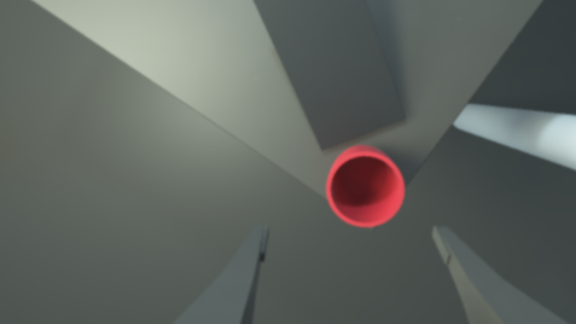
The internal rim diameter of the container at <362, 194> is 0.080 meters.
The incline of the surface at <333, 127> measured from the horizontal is 17°.
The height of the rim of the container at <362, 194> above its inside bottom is 0.091 meters.
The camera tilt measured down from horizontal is 75°.
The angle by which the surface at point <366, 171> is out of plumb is 90°.
